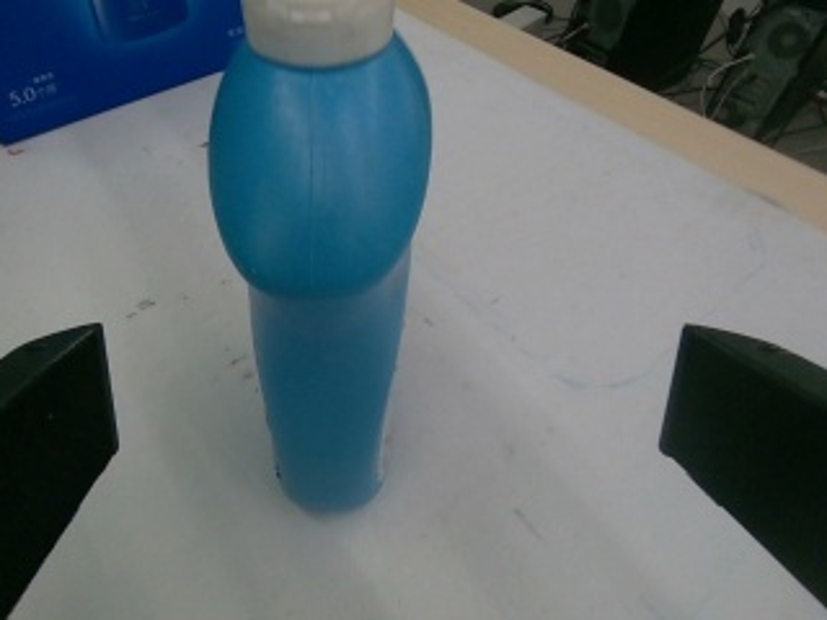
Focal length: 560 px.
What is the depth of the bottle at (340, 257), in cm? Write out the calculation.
Physical size ≈ 4.0 cm
Opposite edges: (231, 257), (409, 257)
Size in the image = 409 − 231 = 178 px
Distance = focal length × physical size ÷ size in the image = 560 × 4.0 ÷ 178 = 12.6 cm
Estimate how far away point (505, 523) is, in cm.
22.6
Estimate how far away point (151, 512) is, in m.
0.23
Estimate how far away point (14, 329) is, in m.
0.29
